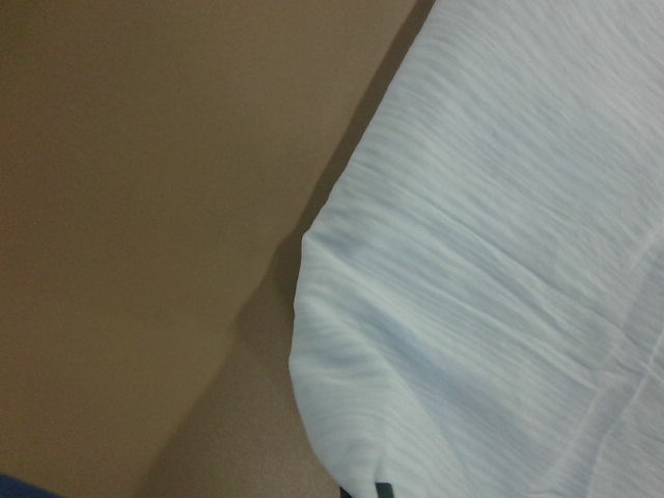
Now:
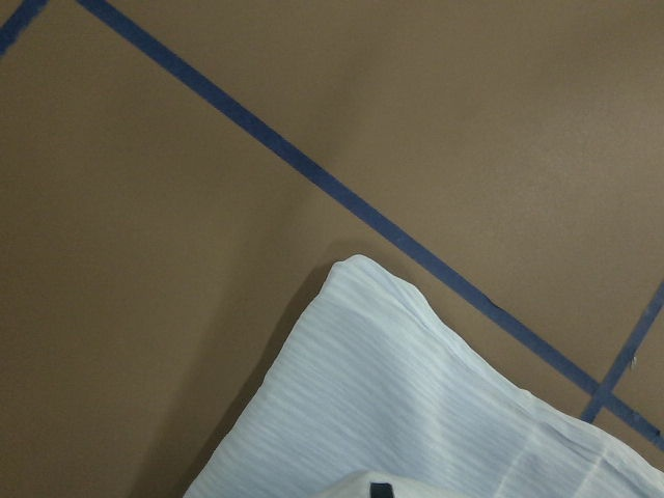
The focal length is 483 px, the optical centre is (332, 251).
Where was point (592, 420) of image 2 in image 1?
out of view
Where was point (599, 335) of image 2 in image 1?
out of view
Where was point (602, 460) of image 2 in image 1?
out of view
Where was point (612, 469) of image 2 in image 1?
out of view
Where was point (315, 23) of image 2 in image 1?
out of view
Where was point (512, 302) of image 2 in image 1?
out of view
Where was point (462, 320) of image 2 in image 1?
out of view
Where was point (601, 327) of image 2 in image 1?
out of view
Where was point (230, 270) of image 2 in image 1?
out of view
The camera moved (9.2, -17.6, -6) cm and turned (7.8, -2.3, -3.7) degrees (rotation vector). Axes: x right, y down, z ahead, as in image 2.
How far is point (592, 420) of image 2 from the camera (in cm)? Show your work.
Same point in image 1: out of view, so can't triangulate
Depth by eye ≈ 30.5 cm
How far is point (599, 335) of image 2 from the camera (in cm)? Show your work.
Same point in image 1: out of view, so can't triangulate
Depth by eye ≈ 30.5 cm
